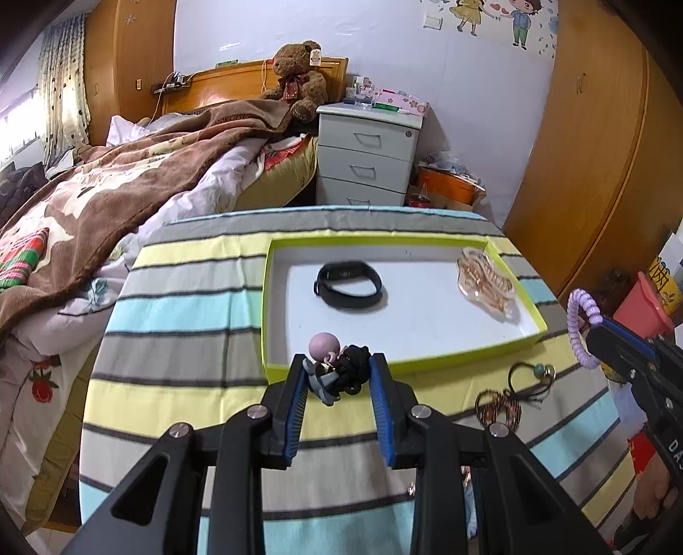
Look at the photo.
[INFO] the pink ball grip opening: 1.5 centimeters
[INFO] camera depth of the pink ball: 12.1 centimeters
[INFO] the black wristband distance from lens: 27.1 centimeters
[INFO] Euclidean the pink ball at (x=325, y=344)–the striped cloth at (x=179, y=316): 18.3 centimeters
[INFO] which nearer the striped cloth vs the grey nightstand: the striped cloth
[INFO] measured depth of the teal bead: 20.2 centimeters
